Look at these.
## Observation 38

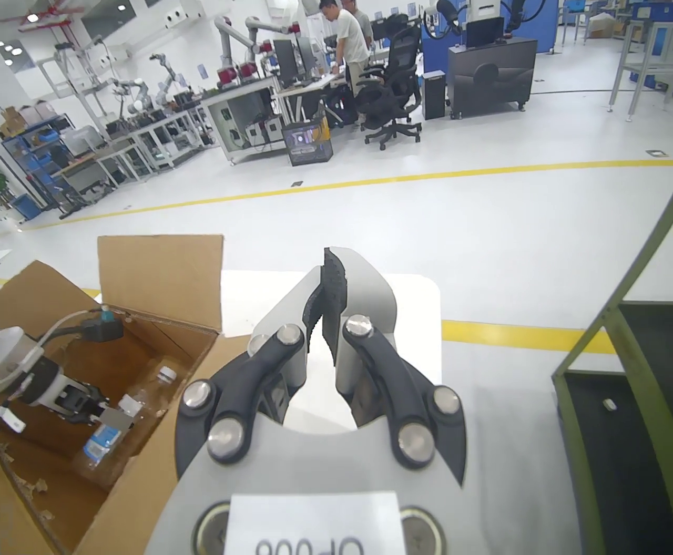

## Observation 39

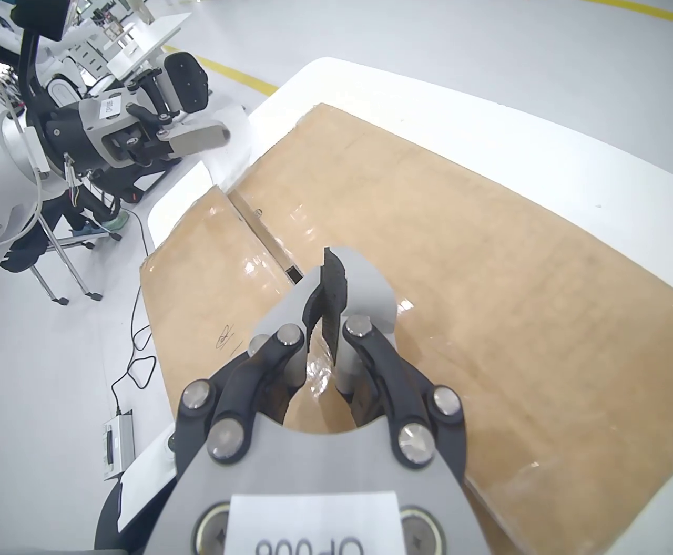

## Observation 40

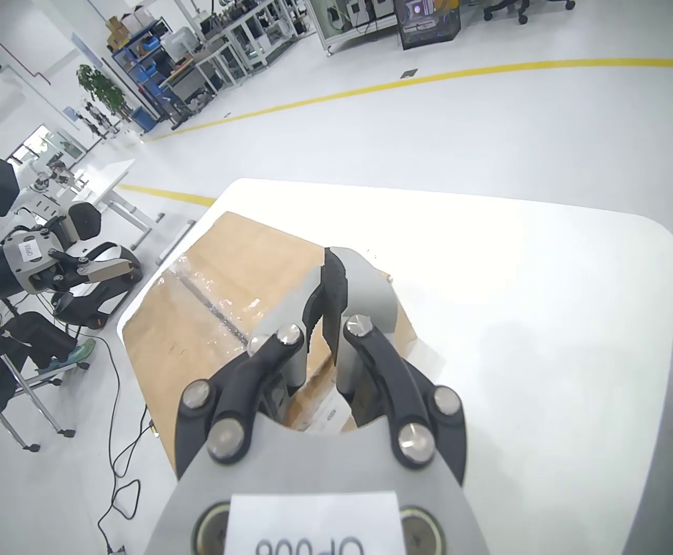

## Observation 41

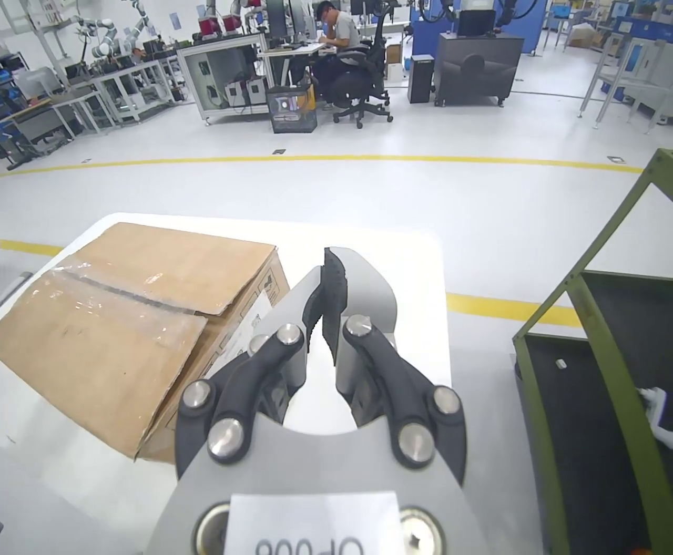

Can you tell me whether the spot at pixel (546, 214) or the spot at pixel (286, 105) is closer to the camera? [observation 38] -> The spot at pixel (546, 214)
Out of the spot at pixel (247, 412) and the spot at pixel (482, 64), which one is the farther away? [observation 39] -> The spot at pixel (482, 64)
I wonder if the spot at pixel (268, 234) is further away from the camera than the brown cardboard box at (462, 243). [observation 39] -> Yes
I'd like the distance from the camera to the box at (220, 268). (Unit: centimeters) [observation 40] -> 32 cm
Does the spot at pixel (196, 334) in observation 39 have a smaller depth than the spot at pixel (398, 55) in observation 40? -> Yes
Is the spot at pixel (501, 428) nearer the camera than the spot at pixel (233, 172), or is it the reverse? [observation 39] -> The spot at pixel (501, 428)
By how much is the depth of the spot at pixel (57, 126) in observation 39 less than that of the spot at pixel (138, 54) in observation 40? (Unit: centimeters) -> 382 cm
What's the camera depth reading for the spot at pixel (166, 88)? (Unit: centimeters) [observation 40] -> 414 cm
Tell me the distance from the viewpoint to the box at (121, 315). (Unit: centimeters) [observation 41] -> 27 cm
